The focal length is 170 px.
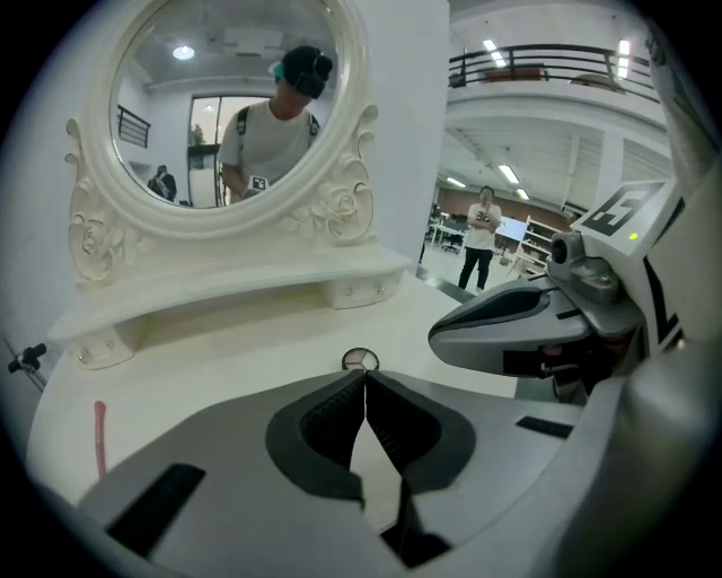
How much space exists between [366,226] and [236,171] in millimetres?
298

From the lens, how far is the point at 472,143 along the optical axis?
2.504 m

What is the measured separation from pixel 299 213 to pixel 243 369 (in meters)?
0.285

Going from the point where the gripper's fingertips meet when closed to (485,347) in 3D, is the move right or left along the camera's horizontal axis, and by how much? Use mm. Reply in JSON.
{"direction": "right", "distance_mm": 62}

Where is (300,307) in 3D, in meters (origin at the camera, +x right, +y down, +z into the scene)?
(-0.124, 0.043, 0.322)

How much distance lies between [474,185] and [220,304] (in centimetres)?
525.4

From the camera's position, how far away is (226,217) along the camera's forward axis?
234 millimetres

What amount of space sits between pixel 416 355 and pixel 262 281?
0.255m

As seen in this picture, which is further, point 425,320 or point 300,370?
point 425,320

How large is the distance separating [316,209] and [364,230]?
13.1 cm

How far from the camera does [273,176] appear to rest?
0.270m

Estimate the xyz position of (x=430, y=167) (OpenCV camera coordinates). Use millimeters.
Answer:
(213, -381, 465)

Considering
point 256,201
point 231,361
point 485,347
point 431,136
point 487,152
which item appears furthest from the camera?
point 487,152

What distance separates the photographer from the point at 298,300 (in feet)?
1.116

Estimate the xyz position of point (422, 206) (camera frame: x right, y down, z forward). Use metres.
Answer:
(0.193, -0.264, 0.517)

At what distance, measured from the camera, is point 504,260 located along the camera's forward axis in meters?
3.325

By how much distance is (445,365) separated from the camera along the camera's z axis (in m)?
0.232

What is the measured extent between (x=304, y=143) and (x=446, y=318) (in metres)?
0.388

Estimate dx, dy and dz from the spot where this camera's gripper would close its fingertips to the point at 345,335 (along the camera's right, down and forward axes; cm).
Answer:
(-3.8, 2.9, 16.4)

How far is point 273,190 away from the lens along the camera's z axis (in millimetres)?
263

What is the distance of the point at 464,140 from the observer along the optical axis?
8.142 feet

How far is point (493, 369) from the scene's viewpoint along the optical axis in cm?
8.3

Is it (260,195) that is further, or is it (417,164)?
(417,164)

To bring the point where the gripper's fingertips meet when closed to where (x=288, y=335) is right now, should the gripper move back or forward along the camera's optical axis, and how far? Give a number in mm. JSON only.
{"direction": "forward", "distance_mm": 147}

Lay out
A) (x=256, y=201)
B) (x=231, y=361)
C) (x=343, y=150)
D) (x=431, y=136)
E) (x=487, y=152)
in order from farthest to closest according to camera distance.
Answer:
(x=487, y=152)
(x=431, y=136)
(x=343, y=150)
(x=256, y=201)
(x=231, y=361)

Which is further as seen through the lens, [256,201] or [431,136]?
[431,136]

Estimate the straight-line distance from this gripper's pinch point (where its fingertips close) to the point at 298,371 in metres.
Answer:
0.145
